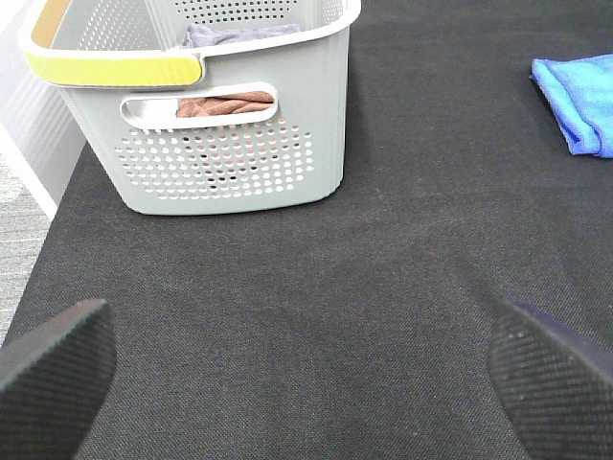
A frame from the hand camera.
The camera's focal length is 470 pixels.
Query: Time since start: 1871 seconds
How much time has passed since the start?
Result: 1871 seconds have passed since the start.
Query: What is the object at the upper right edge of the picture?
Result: A folded blue cloth.
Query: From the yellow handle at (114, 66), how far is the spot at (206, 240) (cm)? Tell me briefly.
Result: The distance is about 17.5 cm.
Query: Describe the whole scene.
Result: A light grey plastic basket with a yellow-topped rim sits on a dark fabric surface, with some cloth inside it. A folded blue cloth lies at the right edge of the picture. Two dark, ridged gripper fingers reach in from the lower left and lower right.
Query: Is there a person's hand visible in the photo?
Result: No, there is no hand in view.
